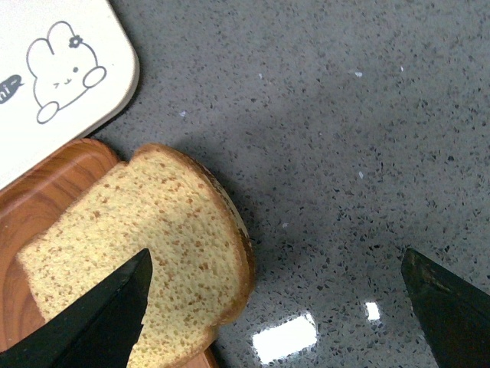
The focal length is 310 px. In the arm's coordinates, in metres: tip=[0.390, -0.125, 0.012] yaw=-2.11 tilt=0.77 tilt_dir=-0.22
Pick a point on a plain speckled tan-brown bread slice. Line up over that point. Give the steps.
Plain speckled tan-brown bread slice: at (161, 202)
Going straight down, the gripper lands at: (298, 253)
Gap right in the picture ≈ -0.064 m
Gap up in the picture ≈ 0.025 m
Picture right, in the arm's axes = (cos(yaw), sin(yaw)) = (cos(-2.11), sin(-2.11)) = (-0.513, -0.858)
Picture up, in the arm's axes = (-sin(yaw), cos(yaw)) = (0.858, -0.513)
Move = gap right × picture right + gap up × picture up = -0.064 × (-0.513, -0.858) + 0.025 × (0.858, -0.513) = (0.054, 0.042) m
New position = tip + move = (0.390, -0.125) + (0.054, 0.042) = (0.444, -0.083) m
Length of the move = √(0.054² + 0.042²) = 0.068 m
Lined up before the move (within 0.02 m)? 0.068 ≥ 0.02, so no
